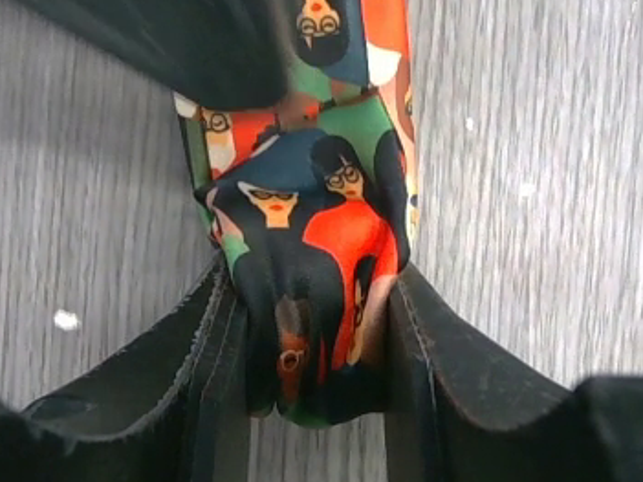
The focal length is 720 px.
How big is the gap between the gripper tips and the fabric located at (x=305, y=184)?
(1) 14 mm (2) 26 mm
(2)
